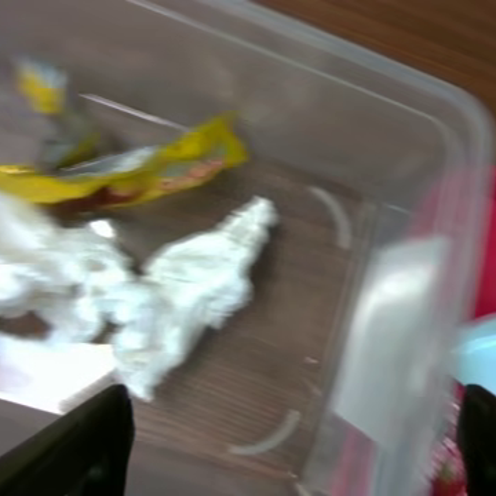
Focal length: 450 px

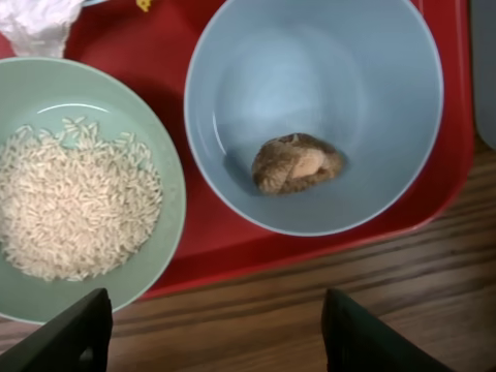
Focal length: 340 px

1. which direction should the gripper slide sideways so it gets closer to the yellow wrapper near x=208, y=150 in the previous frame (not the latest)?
Left.
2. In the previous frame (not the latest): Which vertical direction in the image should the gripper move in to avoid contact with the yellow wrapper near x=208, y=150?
Down.
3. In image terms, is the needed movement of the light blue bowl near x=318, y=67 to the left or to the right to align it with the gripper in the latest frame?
Left.
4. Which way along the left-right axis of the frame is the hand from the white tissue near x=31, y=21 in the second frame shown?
Right.
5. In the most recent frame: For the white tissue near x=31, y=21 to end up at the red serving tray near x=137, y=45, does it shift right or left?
Right.
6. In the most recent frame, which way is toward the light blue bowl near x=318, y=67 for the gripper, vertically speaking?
Up.
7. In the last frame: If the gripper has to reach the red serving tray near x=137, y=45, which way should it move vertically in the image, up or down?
Up.
